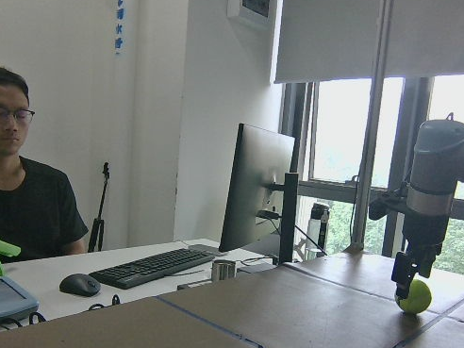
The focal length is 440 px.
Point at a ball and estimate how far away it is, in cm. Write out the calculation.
Position in the image: (419, 299)
Opposite edges: (402, 310), (428, 286)
Apparent span = sqrt((428 - 402)**2 + (310 - 286)**2) = 35 px
Actual span ~ 6.6 cm
Distance = focal length * actual span / apparent span = 440 * 6.6 / 35 = 83.0 cm
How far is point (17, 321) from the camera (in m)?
0.90
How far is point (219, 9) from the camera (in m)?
2.53
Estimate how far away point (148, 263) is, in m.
1.36
